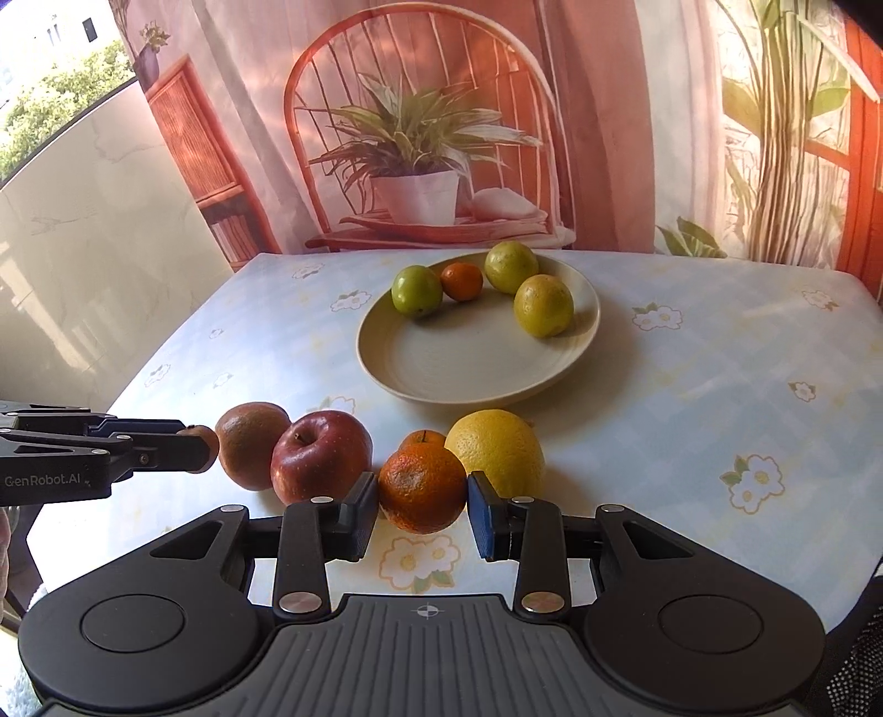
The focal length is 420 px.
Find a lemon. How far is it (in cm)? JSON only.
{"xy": [497, 450], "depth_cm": 19.7}
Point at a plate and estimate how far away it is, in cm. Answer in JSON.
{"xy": [442, 370], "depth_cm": 31.7}
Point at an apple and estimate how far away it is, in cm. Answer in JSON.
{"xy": [320, 458], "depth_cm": 21.9}
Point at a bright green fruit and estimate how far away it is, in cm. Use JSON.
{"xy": [417, 291], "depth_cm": 34.7}
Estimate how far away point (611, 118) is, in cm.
36.7
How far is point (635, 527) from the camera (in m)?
0.080
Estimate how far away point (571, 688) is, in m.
0.040
